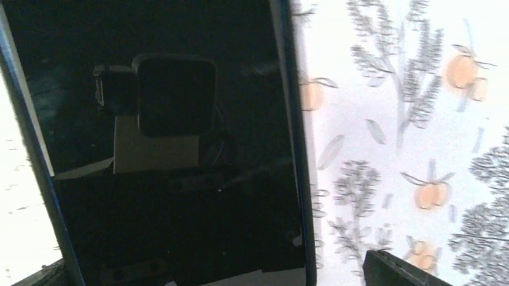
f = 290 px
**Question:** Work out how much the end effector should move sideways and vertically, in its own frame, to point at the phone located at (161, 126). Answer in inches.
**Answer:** Left: 0.8 in, then up: 1.8 in

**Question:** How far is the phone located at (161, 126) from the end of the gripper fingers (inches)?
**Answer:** About 2.0 in

